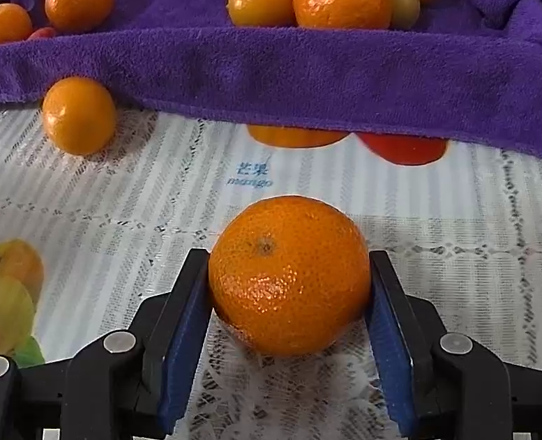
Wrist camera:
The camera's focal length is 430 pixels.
- please estimate depth for the surface at x=19, y=151
Tell me briefly.
- 17.9 centimeters, roughly.
- Compare the depth of the table at x=523, y=236 and the purple towel at x=280, y=67. Which is farther? Answer in a sentence.
- That would be the purple towel.
- If I drew a straight line from the table at x=523, y=236 to the mandarin at x=289, y=283, how long would it be? Tell me briefly.
- Straight line: 8.9 centimeters.
- distance camera the mandarin at x=289, y=283
Tell me briefly.
- Estimated at 9.6 centimeters.
- How far back from the lens is the surface at x=259, y=268? Answer in a sentence.
- That's 9.9 centimeters.
